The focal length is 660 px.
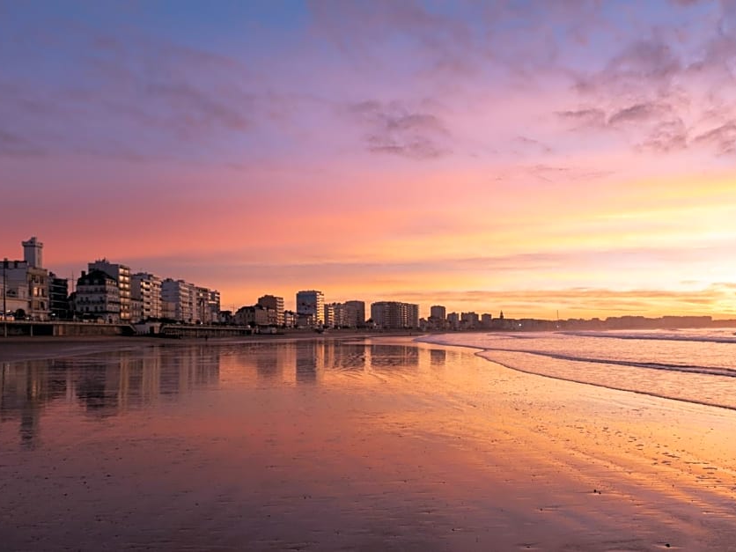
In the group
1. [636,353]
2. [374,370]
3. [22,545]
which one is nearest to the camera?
[22,545]

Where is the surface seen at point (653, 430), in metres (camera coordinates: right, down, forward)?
(7.06, 3.81, 16.25)

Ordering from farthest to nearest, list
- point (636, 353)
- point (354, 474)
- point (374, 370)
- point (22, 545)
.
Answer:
point (636, 353) → point (374, 370) → point (354, 474) → point (22, 545)

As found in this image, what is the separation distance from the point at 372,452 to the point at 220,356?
42.2 meters

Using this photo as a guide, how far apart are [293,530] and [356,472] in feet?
11.1

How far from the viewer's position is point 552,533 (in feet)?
26.5

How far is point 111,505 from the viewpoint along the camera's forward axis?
29.9ft

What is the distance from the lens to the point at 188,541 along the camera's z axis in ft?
25.1

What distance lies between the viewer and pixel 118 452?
510 inches

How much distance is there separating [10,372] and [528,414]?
89.2ft

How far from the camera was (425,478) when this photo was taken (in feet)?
36.2

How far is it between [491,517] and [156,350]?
66.1 metres

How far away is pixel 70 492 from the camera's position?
9767 mm

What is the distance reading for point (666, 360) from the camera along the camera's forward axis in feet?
144

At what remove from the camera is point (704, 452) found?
13365 mm

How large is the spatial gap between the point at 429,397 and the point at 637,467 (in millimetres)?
11257

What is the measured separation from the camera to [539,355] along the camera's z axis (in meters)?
53.2

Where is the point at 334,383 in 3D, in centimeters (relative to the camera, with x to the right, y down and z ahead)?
(-141, 461, 2828)

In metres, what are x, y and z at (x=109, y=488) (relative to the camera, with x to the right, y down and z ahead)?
(-3.94, 3.24, 10.11)

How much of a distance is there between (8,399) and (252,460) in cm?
1327

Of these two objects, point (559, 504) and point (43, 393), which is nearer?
point (559, 504)

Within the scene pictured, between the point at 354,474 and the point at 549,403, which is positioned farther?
the point at 549,403

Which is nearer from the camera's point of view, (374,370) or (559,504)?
(559,504)
